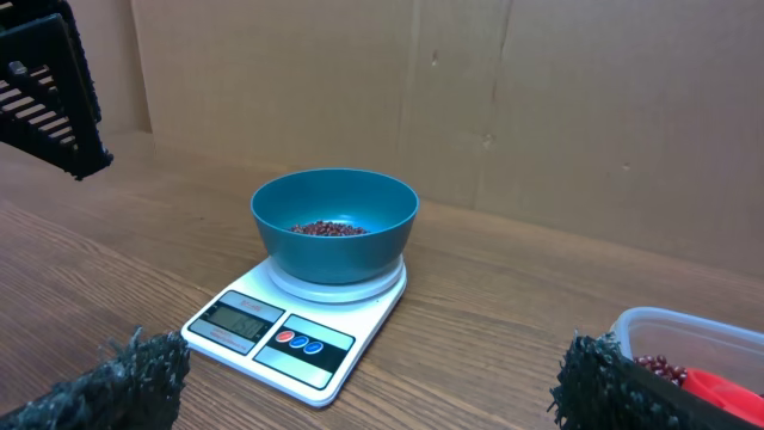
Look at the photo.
**Question:** Verify: width of the blue bowl seen at <359, 197> > 300 mm? Return JSON.
**Answer:** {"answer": false}

**Question:** Figure out whether the red scoop seen at <720, 392> or the blue bowl seen at <359, 197> is nearer the camera. Return JSON.
**Answer:** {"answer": "red scoop"}

